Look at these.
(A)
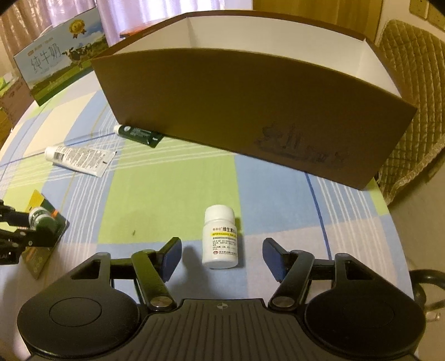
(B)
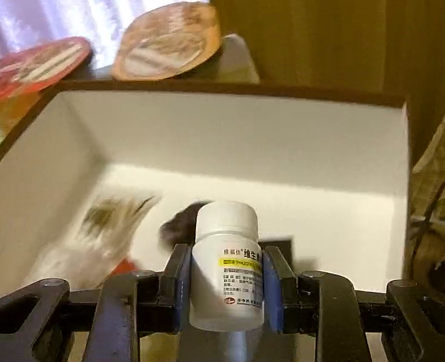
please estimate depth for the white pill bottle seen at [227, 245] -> 13.2 cm
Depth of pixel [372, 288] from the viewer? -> 30.1 cm
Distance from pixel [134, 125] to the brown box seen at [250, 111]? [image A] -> 17.3 cm
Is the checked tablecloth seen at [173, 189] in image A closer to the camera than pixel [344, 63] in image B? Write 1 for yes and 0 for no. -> 1
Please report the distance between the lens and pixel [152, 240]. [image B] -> 37.8 cm
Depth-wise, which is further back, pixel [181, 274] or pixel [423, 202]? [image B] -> pixel [423, 202]
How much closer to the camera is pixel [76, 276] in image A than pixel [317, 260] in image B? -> 26.6 cm
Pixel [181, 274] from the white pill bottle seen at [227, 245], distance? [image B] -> 2.4 cm
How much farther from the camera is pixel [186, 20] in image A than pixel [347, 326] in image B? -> 22.5 cm
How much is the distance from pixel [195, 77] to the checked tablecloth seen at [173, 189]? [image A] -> 11.2 cm
